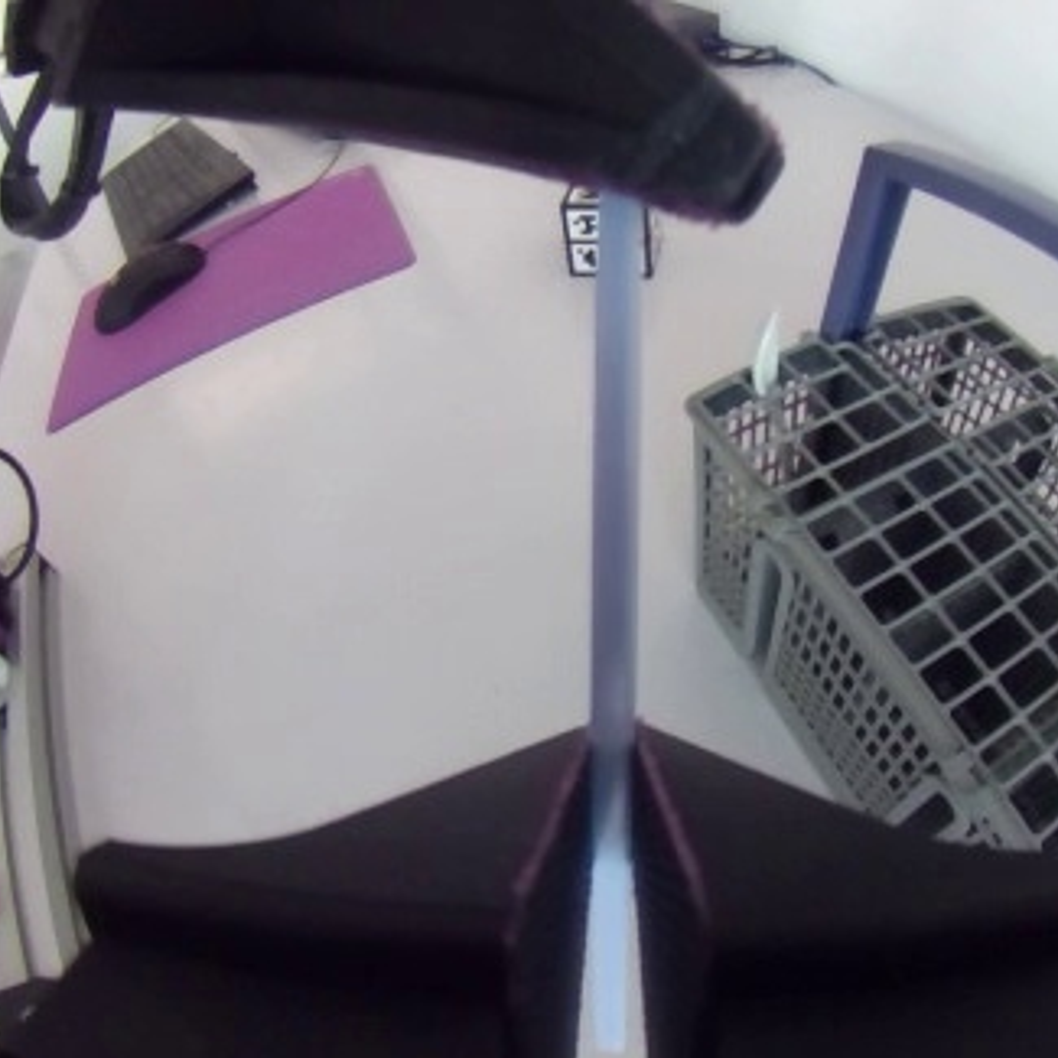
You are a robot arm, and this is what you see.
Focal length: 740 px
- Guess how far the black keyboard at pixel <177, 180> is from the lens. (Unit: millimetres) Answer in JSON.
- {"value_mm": 715}
